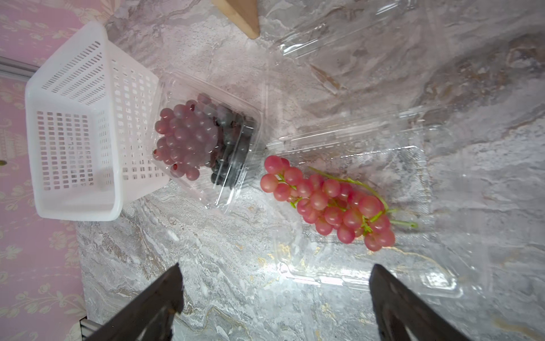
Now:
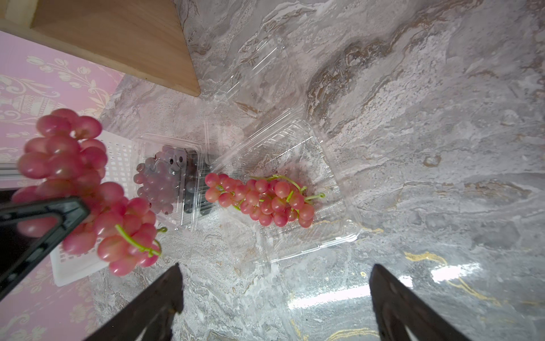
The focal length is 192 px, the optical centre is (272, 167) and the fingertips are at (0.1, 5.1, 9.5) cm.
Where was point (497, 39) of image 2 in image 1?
out of view
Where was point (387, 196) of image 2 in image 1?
[495, 249]
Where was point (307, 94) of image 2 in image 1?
[425, 86]
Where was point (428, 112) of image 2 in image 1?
out of view
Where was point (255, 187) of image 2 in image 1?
[322, 187]
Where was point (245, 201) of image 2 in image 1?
[305, 200]
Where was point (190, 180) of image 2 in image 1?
[235, 152]
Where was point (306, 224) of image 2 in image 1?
[375, 247]
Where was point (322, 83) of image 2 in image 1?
[455, 78]
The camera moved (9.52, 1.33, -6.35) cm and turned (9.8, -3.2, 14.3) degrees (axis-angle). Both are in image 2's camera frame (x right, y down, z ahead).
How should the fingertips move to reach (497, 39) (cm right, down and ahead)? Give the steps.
Same point in image 1: out of view, so can't triangulate
Depth by eye ≈ 16.9 cm
Right of the camera ≈ 20.0 cm
Down from the camera ≈ -10.6 cm
Offset = (right, down, depth) - fingertips = (20.0, -10.6, 16.9) - (0.1, 5.1, 9.5) = (19.9, -15.7, 7.4) cm
Between the fingers? no
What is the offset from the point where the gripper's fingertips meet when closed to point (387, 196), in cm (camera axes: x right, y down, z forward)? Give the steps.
Same point in image 1: (495, 249)
Lens distortion: small
Without the rotation = (495, 249) rotated by (-9.8, 3.2, -14.3) degrees = (560, 228)
Shift in x = 560 - 387 = 173 px
Pixels from centre = 560 - 272 = 288 px
Depth = (focal length · move right - pixels from centre · move ahead) / shift = (192 · 9.52 - 288 · (-6.35)) / 173 = (1827.84 - (-1828.8)) / 173 = 3656.64 / 173 = 21.1 cm
Right of the camera ≈ 12.6 cm
Down from the camera ≈ 3.0 cm
Offset = (right, down, depth) - fingertips = (12.6, 3.0, 21.1) - (0.1, 5.1, 9.5) = (12.5, -2.1, 11.6) cm
Between the fingers? no
